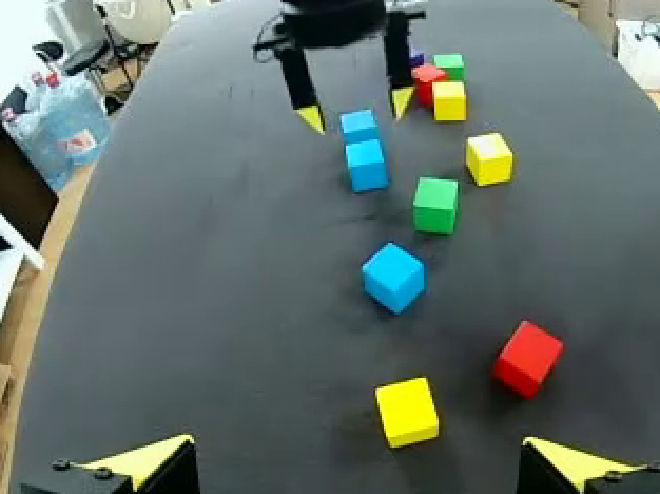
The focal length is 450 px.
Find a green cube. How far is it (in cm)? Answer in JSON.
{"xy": [435, 197], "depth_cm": 32.5}
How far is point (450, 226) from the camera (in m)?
0.331
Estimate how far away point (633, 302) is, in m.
0.281
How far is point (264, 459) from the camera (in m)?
0.266
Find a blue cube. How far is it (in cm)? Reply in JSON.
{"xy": [393, 273], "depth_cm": 29.4}
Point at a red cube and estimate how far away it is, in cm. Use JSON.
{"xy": [530, 355], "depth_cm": 24.8}
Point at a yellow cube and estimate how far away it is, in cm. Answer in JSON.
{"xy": [408, 410], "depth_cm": 24.2}
